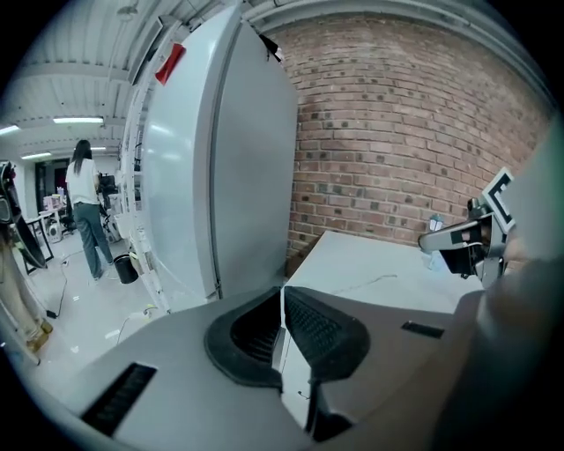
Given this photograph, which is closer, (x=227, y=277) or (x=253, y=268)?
(x=227, y=277)

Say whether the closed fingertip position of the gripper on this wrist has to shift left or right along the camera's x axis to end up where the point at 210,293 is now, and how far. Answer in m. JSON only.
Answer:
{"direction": "left", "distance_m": 0.179}

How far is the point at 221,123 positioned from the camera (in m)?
0.237

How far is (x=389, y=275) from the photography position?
308mm

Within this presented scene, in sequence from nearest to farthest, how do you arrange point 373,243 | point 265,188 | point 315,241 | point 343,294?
1. point 343,294
2. point 265,188
3. point 373,243
4. point 315,241

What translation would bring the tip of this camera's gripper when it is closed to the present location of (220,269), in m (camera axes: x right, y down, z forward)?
(-0.165, 0.069, 0.210)

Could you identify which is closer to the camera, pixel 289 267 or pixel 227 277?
pixel 227 277

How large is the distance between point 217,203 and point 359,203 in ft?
2.107

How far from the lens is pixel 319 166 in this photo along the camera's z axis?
0.666 metres

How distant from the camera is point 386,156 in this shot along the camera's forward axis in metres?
0.509

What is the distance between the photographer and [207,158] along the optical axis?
0.224 metres

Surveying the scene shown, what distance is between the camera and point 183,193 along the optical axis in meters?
0.221

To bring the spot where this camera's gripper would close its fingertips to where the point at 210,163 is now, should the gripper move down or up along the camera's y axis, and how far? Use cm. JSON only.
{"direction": "up", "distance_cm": 17.7}

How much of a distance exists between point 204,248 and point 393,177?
0.806 metres

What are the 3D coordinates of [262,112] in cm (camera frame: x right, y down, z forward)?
(-5.9, -35.3, 34.6)

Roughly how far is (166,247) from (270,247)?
392 millimetres

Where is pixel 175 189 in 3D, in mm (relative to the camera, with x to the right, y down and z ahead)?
(-221, -71, 233)

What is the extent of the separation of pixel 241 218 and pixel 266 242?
0.199m

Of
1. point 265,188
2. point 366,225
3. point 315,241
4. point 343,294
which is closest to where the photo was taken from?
point 343,294

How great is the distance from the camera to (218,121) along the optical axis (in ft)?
0.750

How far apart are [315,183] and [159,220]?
697 mm

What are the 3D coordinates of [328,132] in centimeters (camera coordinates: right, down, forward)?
(25.3, -48.5, 60.5)

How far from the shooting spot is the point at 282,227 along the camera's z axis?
2.148 ft

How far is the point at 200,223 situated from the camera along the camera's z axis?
0.236m

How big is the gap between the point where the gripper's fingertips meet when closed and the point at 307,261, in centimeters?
29.0

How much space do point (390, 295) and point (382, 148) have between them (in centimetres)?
65.2

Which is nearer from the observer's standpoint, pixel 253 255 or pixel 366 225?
pixel 253 255
